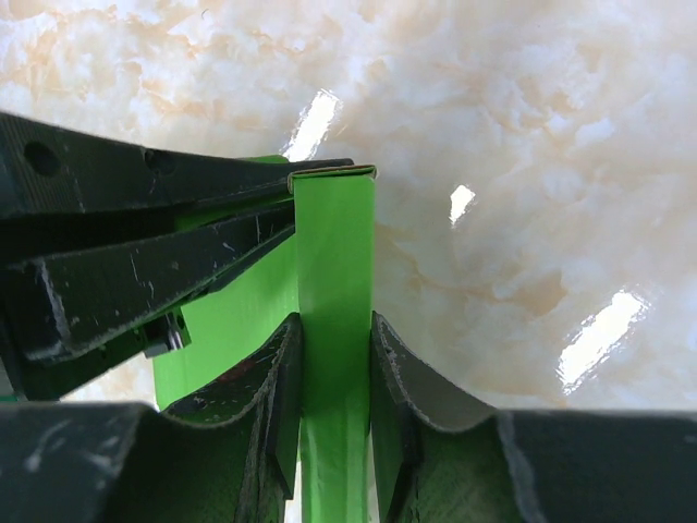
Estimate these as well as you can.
* **the paper box @ <335, 251> separation from fingertips:** 37 millimeters.
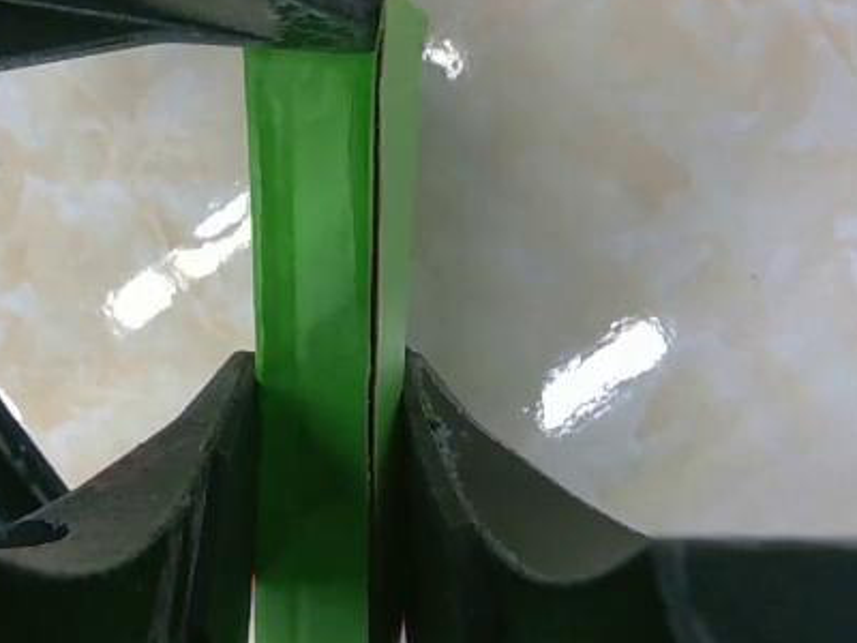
* **the paper box @ <322, 228> separation from fingertips:** 38 millimeters.
